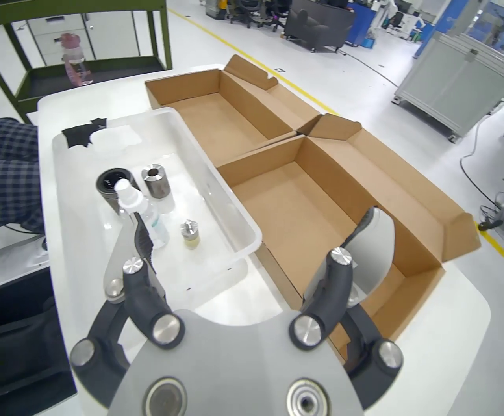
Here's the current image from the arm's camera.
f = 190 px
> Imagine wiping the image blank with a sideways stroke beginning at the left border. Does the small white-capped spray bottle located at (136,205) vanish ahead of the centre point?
yes
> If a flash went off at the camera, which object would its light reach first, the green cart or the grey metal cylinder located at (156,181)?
the grey metal cylinder
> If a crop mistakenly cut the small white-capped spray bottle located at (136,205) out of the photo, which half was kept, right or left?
right
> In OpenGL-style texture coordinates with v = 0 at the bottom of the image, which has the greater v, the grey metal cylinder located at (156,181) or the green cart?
the green cart
